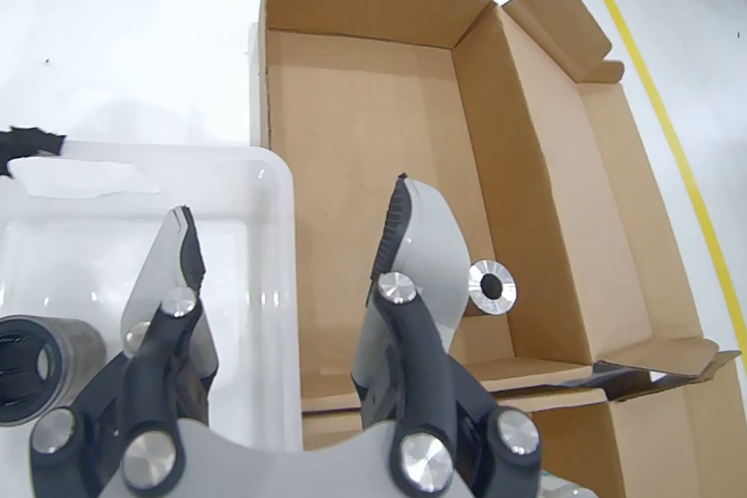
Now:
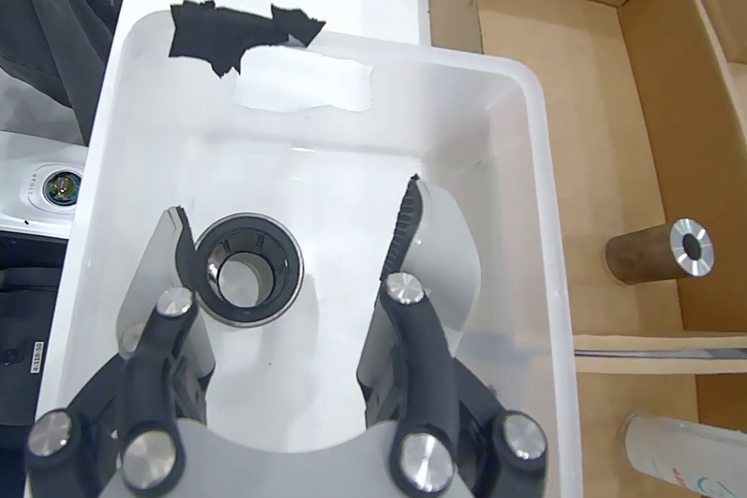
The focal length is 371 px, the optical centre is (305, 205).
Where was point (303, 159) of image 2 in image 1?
[125, 232]
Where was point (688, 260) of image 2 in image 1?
[486, 300]
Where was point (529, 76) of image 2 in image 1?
[280, 160]
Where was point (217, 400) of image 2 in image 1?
hidden
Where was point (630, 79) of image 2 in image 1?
[462, 117]
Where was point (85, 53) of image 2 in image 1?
out of view
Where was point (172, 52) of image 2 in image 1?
out of view
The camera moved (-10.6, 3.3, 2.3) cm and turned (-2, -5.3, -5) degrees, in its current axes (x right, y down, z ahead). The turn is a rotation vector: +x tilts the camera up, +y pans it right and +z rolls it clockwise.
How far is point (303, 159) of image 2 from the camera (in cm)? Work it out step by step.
In image 1: (125, 232)
Lens distortion: small
Without the rotation = (125, 232) rotated by (2, 5.3, 5) degrees = (165, 205)
Shift in x = 165 − 303 = -138 px
Pixels from centre = 165 − 305 = -140 px
Depth = (focal length × move right − pixels from centre × move ahead) / shift = (371 × (-10.6) − (-140) × 2.3) / (-138) = (-3932.6 − (-322)) / (-138) = -3610.6 / (-138) = 26.2 cm
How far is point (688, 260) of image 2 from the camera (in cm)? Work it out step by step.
In image 1: (486, 300)
Lens distortion: too large to triangulate
Depth ≈ 21.9 cm
